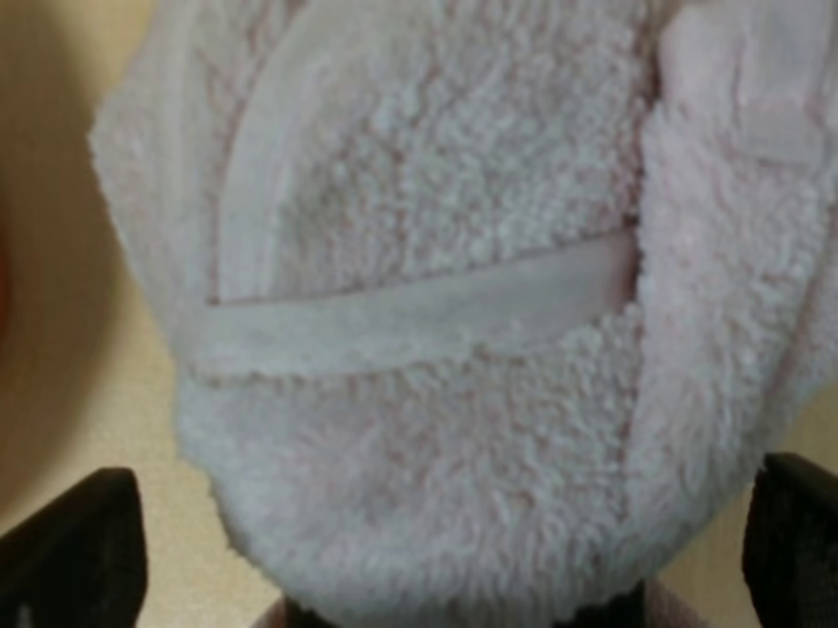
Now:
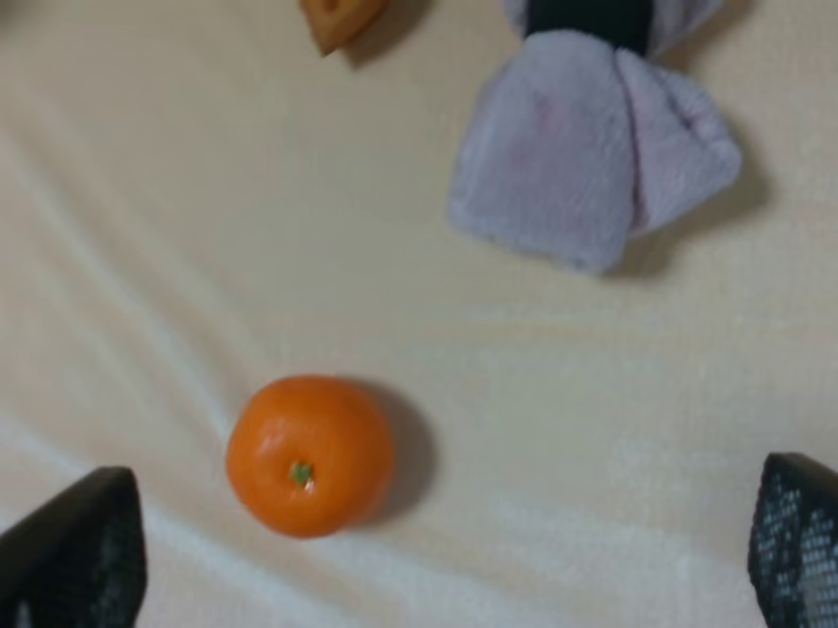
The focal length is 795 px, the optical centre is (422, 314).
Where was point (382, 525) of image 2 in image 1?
out of view
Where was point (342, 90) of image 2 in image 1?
out of view
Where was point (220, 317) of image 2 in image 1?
out of view
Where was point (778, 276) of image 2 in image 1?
out of view
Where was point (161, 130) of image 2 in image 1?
out of view
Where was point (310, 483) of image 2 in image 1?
out of view
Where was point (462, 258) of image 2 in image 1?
out of view
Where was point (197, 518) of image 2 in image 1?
out of view
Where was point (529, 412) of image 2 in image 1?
out of view
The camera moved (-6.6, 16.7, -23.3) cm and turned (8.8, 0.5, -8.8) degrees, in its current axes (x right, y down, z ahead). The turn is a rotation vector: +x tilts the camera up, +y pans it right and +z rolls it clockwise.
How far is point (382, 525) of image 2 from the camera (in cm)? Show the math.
Same point in image 1: out of view, so can't triangulate
Depth: about 39.7 cm
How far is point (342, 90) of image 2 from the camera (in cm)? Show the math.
Same point in image 1: out of view, so can't triangulate
Depth: about 38.6 cm
